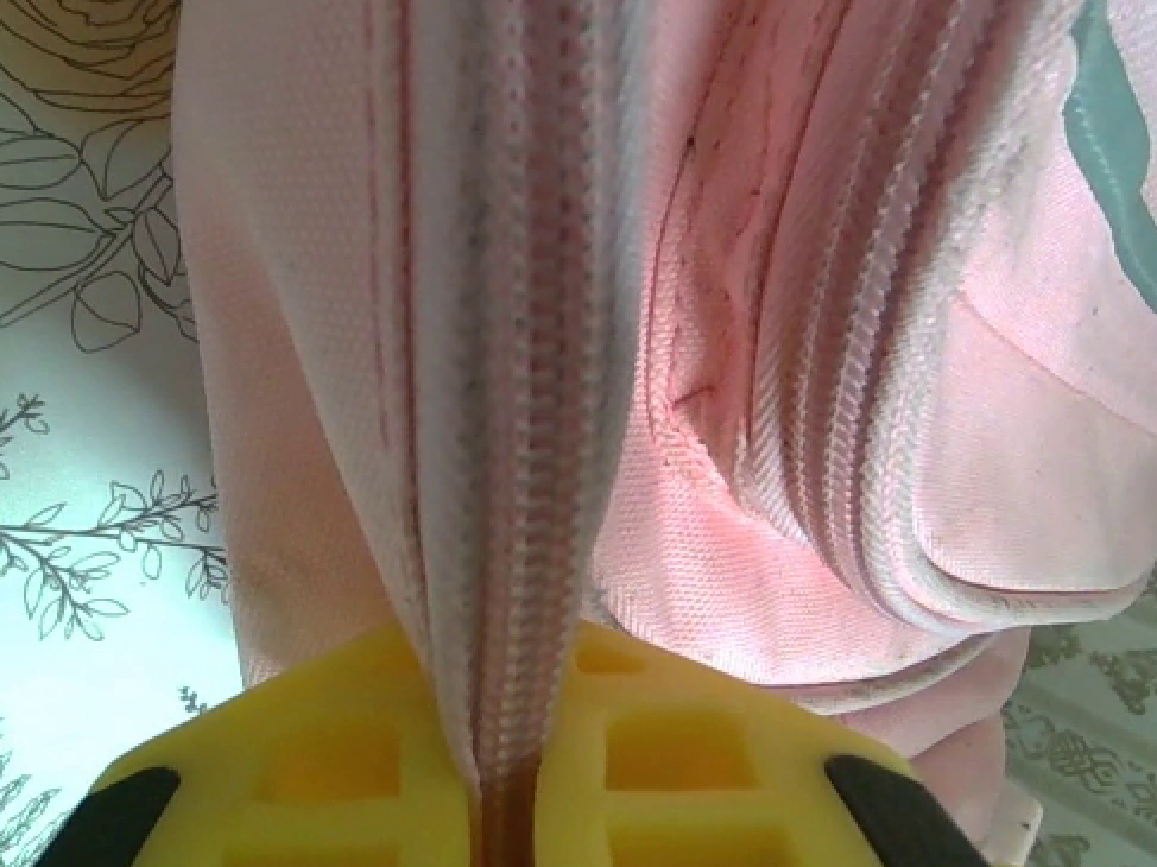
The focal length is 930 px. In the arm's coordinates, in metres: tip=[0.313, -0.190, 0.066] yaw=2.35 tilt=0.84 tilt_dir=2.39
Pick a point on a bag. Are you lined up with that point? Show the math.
Bag: pixel (737, 67)
Where the gripper would land if lowered vertically: (217, 473)
Gap right in the picture ~ 0.034 m
Gap up in the picture ~ 0.054 m
Picture right, in the arm's axes = (cos(yaw), sin(yaw)) = (cos(2.35), sin(2.35)) = (-0.703, 0.711)
Picture up, in the arm's axes = (-sin(yaw), cos(yaw)) = (-0.711, -0.703)
Move = gap right * picture right + gap up * picture up = 0.034 * (-0.703, 0.711) + 0.054 * (-0.711, -0.703) = (-0.062, -0.014) m
Target = tip + move = (0.313, -0.190) + (-0.062, -0.014) = (0.251, -0.204) m
Length of the move = sqrt((-0.062)**2 + (-0.014)**2) = 0.064 m
Lined up (within 0.02 m)? 0.064 >= 0.02, so no
